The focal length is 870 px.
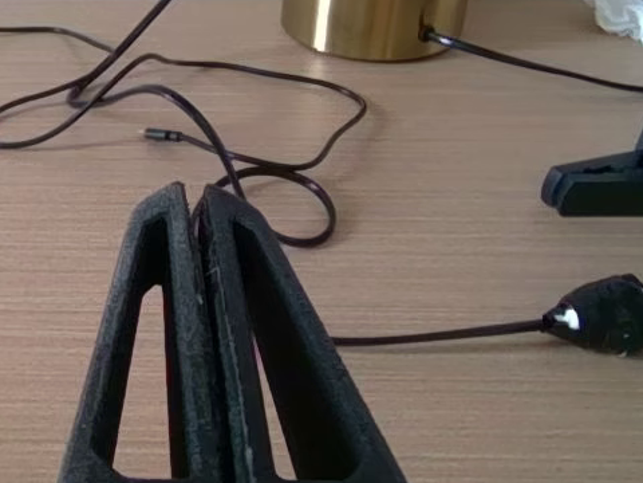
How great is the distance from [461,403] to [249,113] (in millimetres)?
231

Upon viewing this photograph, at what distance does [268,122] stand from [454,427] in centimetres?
22.9

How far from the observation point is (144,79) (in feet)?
1.784

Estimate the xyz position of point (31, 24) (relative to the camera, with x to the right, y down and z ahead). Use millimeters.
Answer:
(-203, -154, 588)

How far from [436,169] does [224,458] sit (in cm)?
42.4

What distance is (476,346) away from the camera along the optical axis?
39.7 centimetres

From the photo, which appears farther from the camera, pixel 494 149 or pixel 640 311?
pixel 494 149

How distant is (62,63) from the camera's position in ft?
1.803

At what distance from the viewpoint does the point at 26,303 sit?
37.2 cm

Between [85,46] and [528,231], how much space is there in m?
0.305

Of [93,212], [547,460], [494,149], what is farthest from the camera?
[494,149]

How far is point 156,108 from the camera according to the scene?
0.518 metres

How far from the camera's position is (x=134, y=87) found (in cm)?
52.6

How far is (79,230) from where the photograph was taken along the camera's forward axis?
0.418 meters

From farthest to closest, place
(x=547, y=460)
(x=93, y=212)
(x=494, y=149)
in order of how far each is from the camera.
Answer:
(x=494, y=149)
(x=93, y=212)
(x=547, y=460)

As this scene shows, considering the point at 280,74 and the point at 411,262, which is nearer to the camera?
the point at 411,262

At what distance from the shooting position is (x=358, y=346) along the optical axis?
1.263 ft

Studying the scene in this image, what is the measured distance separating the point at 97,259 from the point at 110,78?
0.587 feet

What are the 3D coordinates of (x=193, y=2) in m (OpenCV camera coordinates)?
(-0.096, -0.177, 0.642)

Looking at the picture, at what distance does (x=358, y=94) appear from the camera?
552 mm

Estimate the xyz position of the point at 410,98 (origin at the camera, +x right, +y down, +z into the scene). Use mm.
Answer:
(51, -87, 557)

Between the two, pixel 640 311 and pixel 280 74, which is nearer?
pixel 640 311

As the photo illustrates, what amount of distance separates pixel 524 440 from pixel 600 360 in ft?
0.208
